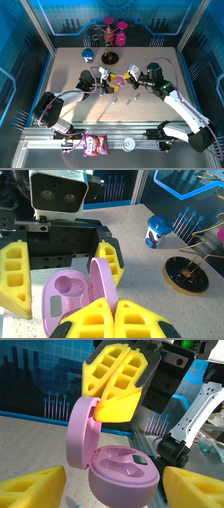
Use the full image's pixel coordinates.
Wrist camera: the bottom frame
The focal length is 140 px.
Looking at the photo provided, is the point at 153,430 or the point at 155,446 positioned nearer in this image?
the point at 155,446

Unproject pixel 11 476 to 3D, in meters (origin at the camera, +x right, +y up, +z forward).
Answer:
(-0.262, -0.138, 0.352)

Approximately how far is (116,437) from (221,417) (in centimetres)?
106.9

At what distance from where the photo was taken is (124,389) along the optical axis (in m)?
0.10

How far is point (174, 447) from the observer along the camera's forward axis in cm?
39.3

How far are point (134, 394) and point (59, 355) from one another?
614mm

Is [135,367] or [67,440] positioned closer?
[67,440]

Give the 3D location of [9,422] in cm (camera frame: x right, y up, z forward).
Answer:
(-44.7, 0.7, 58.4)

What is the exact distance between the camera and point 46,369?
0.61 metres

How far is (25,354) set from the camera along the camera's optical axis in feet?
1.90

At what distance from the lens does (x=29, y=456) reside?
16.86 inches

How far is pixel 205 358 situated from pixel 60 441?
1.666 feet

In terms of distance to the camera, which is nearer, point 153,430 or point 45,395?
point 45,395

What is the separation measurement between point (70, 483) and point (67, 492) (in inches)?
1.16

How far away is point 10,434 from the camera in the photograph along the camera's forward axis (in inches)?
20.05

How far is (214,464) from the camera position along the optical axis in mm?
621

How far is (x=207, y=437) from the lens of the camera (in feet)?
2.82

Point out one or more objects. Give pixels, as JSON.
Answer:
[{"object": "pink charging case", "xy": [120, 478]}]
